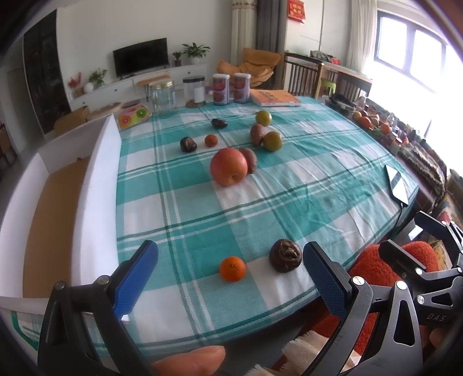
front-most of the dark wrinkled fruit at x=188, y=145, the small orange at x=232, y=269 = small orange
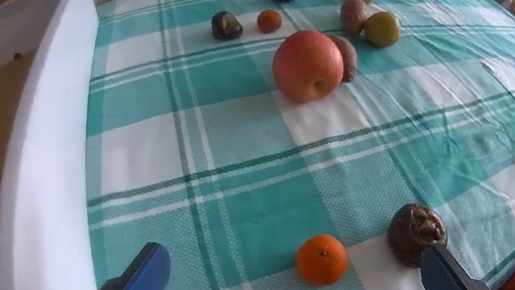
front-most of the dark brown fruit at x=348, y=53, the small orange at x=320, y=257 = small orange
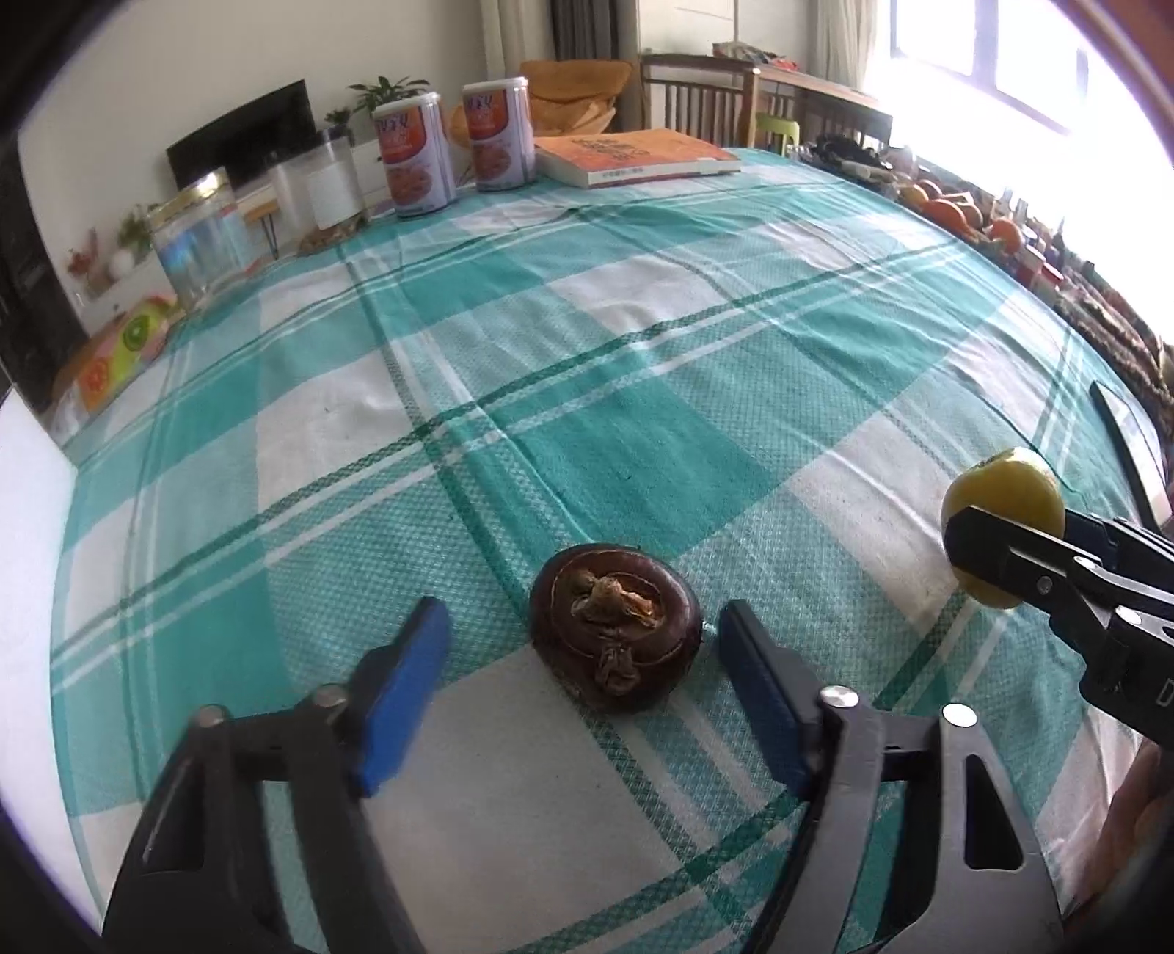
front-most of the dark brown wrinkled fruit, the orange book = dark brown wrinkled fruit
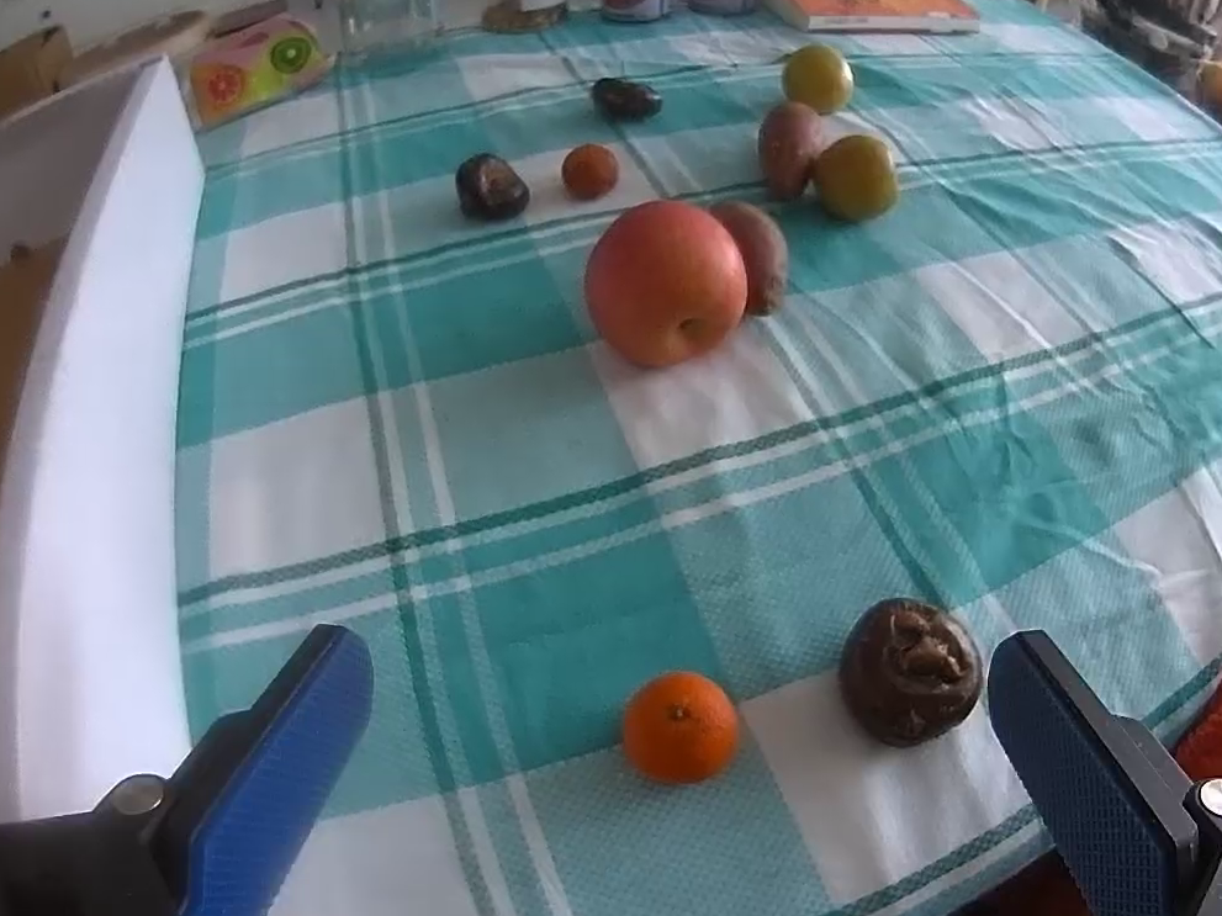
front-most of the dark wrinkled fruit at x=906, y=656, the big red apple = dark wrinkled fruit
